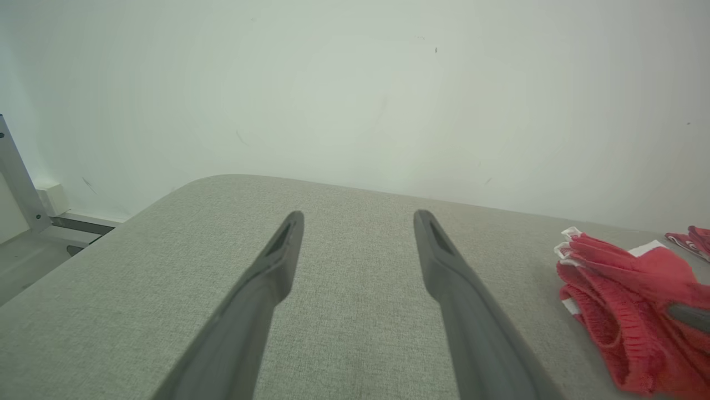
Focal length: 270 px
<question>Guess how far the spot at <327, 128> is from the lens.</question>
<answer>It's 603 mm away.</answer>
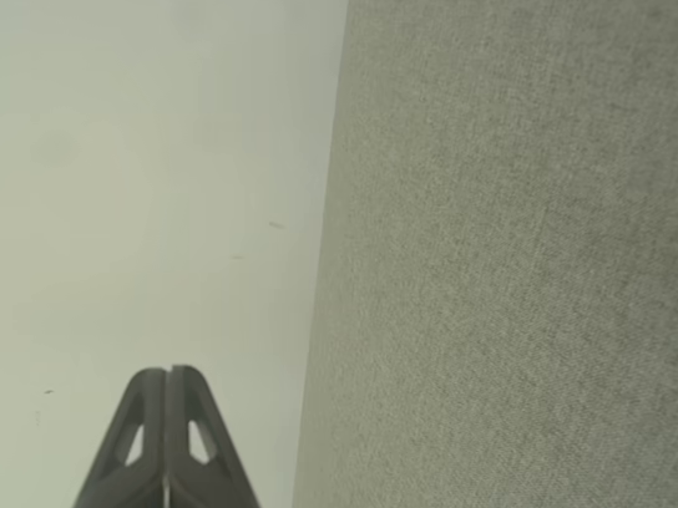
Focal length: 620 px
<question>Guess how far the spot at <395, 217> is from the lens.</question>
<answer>It's 328 mm away.</answer>
